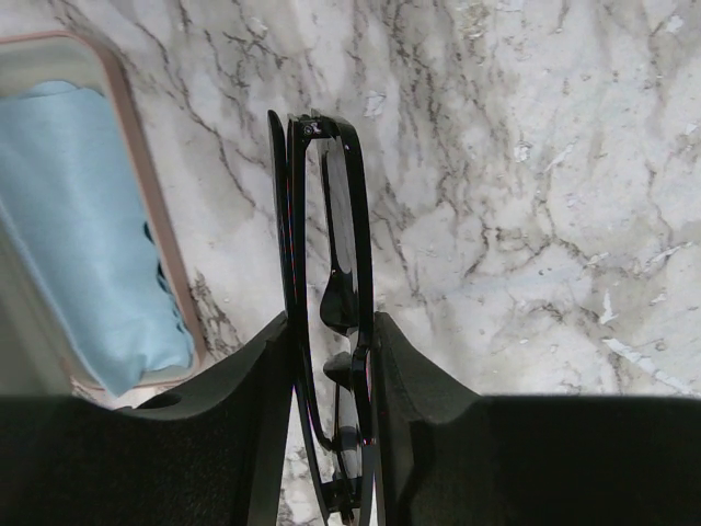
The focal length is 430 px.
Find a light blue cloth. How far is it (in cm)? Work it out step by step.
Position in the image: (71, 208)
Endpoints: (30, 90), (133, 386)
Size in the image = √((133 − 30)² + (386 − 90)²) = 313 px
Actual size ≈ 14.4 cm
Distance = focal length × actual size / size in the image = 430 × 14.4 / 313 = 19.8 cm
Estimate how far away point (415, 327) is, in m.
0.23
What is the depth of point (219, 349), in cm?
23.1
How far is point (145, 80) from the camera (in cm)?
18.0
